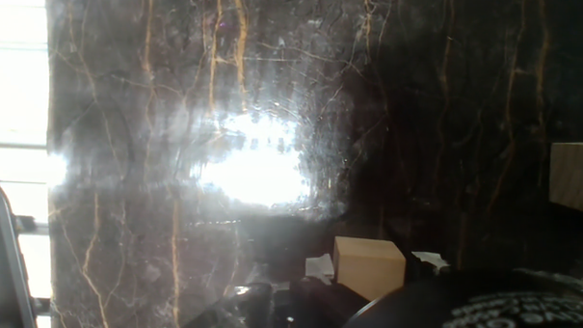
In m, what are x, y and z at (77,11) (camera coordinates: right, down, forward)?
(-0.105, -0.075, 0.218)

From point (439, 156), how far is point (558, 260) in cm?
8.1

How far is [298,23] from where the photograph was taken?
0.215 meters

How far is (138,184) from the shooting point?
0.225 meters

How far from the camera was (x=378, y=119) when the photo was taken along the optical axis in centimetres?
21.8

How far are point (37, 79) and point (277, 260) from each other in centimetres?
15.2

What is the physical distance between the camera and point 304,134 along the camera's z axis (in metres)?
0.220

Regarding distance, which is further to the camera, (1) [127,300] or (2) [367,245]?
(1) [127,300]

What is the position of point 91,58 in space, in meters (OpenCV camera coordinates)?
(-0.100, -0.053, 0.220)

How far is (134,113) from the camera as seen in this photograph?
0.726ft

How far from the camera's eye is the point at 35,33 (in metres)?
0.220

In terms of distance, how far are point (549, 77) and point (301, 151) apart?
127mm

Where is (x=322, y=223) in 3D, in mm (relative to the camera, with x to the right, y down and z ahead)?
(16, 30, 224)

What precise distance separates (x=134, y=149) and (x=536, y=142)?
7.92 inches

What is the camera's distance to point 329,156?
0.723ft

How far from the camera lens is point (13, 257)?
0.229 metres

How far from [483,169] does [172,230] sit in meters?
0.161

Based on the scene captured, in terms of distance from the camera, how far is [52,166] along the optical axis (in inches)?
8.88

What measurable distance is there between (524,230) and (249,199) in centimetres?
14.1

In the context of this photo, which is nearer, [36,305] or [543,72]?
[543,72]

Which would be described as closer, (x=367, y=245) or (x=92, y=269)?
(x=367, y=245)
